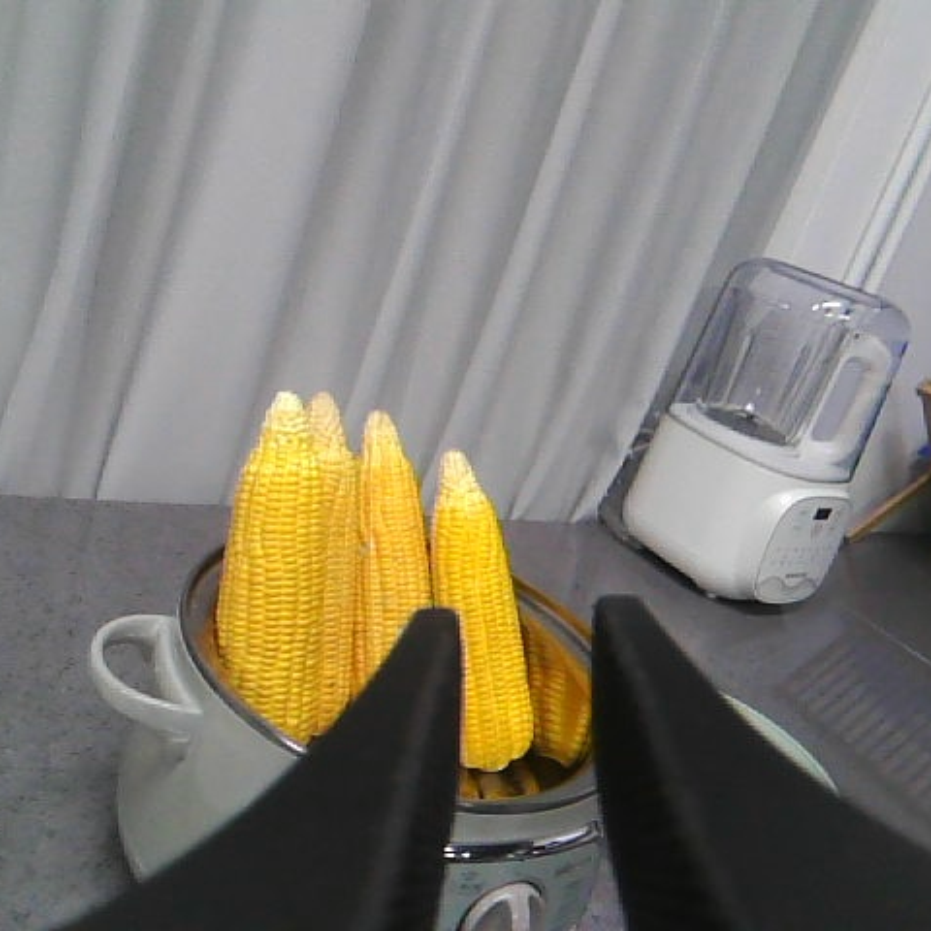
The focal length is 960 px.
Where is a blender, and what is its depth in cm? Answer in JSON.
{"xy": [736, 493], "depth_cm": 102.5}
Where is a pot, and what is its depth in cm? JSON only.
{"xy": [202, 755], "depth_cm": 39.9}
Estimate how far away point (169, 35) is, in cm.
68.8
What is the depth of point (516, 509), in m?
1.093
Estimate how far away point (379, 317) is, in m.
0.874
